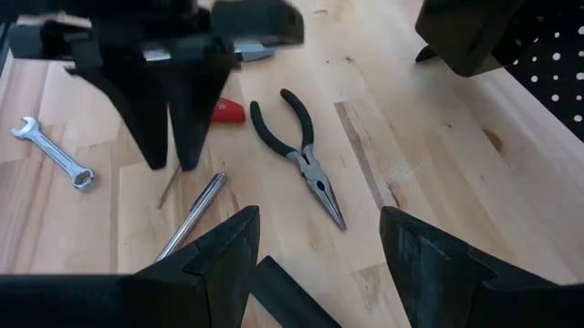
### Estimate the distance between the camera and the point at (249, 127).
11.9 in.

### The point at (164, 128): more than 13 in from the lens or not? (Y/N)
N.

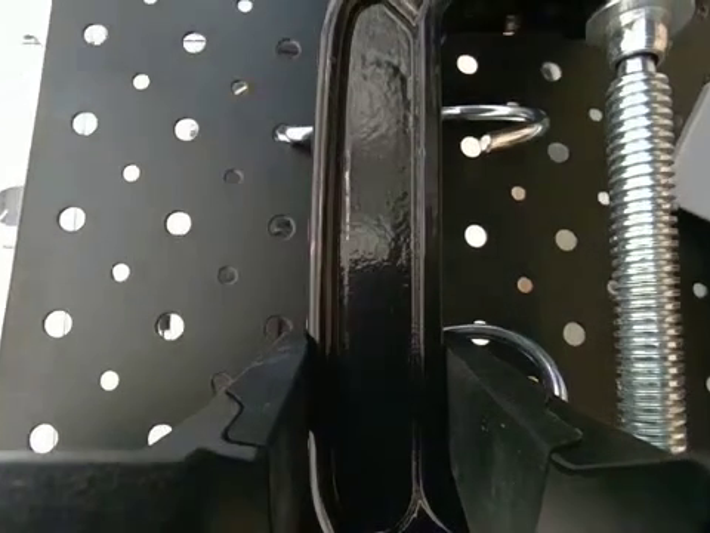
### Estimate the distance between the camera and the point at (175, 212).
5.8 in.

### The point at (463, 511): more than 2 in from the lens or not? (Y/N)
Y.

